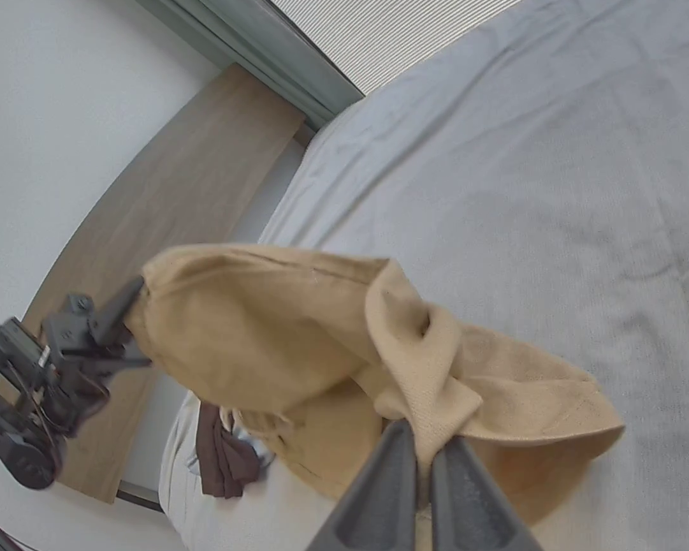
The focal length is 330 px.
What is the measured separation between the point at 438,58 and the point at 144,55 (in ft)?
3.688

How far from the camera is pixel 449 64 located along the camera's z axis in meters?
0.742

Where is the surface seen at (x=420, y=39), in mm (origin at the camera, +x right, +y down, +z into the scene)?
(243, -857, 1006)

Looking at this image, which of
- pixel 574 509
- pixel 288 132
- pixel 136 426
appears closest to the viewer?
pixel 574 509

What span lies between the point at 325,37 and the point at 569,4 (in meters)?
0.949

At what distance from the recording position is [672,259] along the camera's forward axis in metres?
0.172

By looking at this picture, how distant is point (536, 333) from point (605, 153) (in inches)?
8.24

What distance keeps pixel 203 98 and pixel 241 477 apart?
3.976ft

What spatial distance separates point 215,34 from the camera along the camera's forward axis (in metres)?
1.100

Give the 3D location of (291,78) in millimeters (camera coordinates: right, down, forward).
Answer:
(-239, -768, 1200)

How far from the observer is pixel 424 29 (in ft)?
3.180

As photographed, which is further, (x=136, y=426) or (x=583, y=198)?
(x=136, y=426)

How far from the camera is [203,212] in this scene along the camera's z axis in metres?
1.059

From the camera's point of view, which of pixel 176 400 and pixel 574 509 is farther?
pixel 176 400

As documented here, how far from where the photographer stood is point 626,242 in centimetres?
21.1

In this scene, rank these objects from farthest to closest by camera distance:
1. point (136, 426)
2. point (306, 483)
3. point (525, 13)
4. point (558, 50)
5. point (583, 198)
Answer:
point (136, 426) → point (525, 13) → point (558, 50) → point (306, 483) → point (583, 198)

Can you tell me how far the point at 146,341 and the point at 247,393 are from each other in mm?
91

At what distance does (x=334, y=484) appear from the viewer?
318mm

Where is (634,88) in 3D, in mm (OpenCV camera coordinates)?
(334, -222, 255)

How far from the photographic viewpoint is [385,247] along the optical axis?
0.504 metres

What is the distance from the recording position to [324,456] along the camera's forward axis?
0.346 meters

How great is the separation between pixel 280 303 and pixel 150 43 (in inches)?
58.51

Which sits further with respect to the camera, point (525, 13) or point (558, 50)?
point (525, 13)
